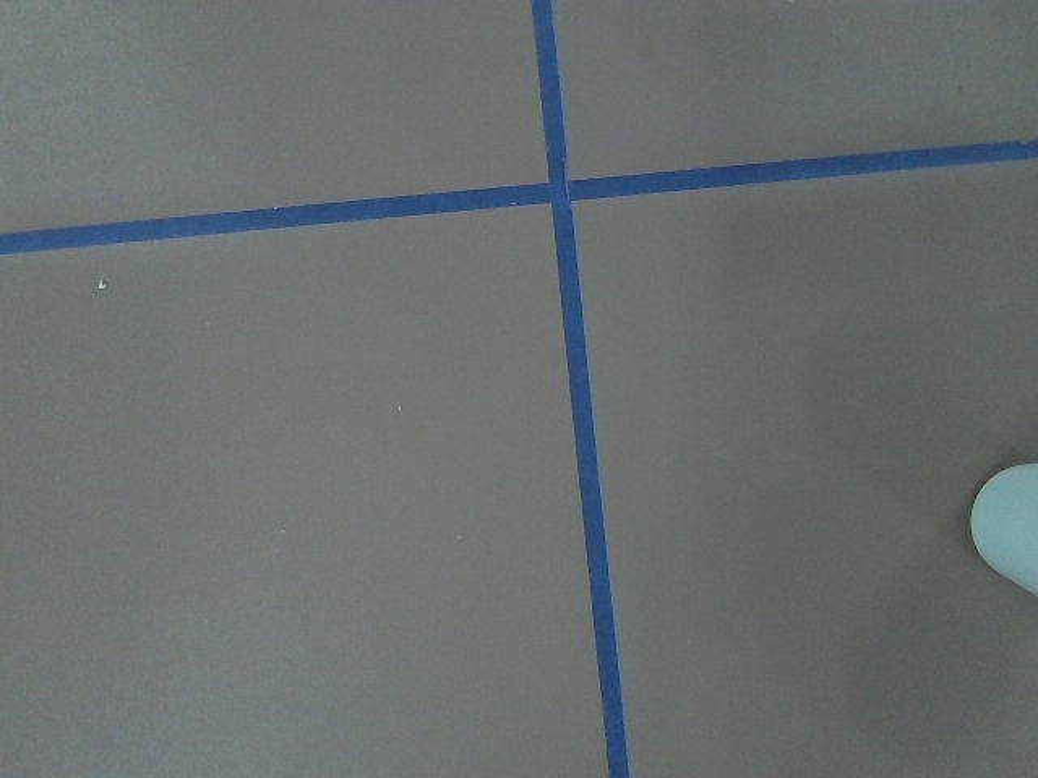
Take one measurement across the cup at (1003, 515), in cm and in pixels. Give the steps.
True size ≈ 5.2 cm
Edges: (1003, 470), (1003, 577)
Apparent size = 577 − 470 = 107 px
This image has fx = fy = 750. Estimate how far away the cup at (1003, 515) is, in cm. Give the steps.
Depth = focal length × true size / apparent size = 750 × 5.2 / 107 = 36.4 cm
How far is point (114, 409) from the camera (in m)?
0.371
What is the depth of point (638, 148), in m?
0.377
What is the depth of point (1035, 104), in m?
0.382
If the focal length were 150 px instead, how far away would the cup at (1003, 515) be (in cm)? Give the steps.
Depth = focal length × true size / apparent size = 150 × 5.2 / 107 = 7.3 cm
